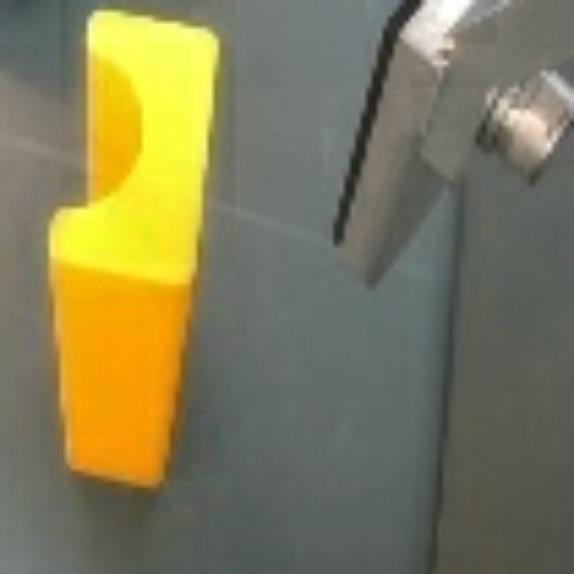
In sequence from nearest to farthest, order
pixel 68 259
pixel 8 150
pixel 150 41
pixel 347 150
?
1. pixel 68 259
2. pixel 150 41
3. pixel 8 150
4. pixel 347 150

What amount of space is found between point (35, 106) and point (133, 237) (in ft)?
0.462

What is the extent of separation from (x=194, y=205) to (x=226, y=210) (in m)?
0.118

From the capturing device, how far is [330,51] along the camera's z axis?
317mm

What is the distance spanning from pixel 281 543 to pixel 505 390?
0.071m

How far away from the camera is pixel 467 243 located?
288mm

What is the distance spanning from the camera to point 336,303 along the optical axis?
0.283 m

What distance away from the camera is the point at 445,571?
0.249m

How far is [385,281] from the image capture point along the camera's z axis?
0.947ft

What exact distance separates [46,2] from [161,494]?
0.144 metres

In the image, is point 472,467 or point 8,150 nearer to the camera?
point 472,467

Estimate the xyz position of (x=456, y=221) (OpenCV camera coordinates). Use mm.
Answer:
(56, -17, 301)

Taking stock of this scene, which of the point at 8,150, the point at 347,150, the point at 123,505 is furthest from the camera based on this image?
the point at 347,150

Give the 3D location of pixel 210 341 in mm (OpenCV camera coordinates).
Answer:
(-24, 13, 270)

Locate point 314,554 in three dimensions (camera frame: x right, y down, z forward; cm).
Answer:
(0.7, 5.7, 25.4)

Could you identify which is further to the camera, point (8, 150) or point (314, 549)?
point (8, 150)

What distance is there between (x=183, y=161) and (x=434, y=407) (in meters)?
0.131

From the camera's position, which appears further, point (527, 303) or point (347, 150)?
point (347, 150)

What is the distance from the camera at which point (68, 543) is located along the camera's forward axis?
24.0 cm

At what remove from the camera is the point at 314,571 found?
0.827 feet

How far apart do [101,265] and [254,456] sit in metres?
0.110

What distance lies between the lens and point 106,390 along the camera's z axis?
8.00 inches

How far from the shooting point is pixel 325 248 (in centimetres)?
28.9
